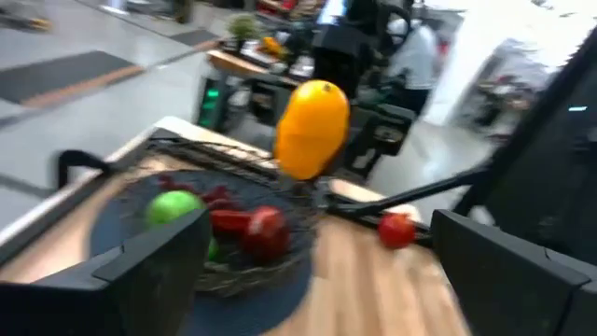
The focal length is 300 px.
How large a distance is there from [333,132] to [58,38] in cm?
392.4

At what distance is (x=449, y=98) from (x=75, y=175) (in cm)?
548.3

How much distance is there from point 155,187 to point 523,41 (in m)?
5.808

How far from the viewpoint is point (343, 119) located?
0.250 meters

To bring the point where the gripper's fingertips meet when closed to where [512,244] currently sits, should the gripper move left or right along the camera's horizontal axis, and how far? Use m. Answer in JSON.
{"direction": "right", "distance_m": 0.044}

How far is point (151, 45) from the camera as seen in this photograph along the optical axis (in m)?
3.823

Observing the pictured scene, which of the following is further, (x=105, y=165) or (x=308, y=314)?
(x=105, y=165)

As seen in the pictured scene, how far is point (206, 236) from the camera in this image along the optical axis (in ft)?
0.334

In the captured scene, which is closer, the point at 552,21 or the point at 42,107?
the point at 42,107

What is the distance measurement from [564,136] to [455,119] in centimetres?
546.9

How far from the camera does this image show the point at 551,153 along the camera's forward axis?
1.906 feet

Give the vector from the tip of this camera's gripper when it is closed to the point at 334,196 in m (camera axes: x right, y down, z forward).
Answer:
(0.074, 0.046, 0.639)

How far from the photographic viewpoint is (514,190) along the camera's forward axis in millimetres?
635

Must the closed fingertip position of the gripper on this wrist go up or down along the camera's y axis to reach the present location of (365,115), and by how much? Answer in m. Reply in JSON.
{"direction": "up", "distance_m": 0.082}

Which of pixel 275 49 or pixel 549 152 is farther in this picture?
pixel 275 49

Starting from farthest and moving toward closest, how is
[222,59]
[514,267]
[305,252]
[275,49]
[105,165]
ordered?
[275,49], [222,59], [105,165], [305,252], [514,267]

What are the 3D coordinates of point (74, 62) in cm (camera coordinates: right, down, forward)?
(-208.7, -99.9, 275.3)

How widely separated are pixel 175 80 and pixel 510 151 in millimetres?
3284

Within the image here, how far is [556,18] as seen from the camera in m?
4.268

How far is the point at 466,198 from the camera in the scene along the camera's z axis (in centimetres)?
67.1

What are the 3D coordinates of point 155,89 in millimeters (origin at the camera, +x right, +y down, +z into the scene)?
(-1397, -782, 2891)

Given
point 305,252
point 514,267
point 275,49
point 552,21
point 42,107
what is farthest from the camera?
point 552,21

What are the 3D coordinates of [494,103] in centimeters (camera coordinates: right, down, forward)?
(334.6, -115.6, 514.5)

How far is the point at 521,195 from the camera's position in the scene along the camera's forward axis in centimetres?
62.8

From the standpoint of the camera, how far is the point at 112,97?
248.0 cm

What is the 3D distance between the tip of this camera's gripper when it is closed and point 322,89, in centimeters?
15.4

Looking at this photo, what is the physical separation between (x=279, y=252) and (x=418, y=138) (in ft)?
14.270
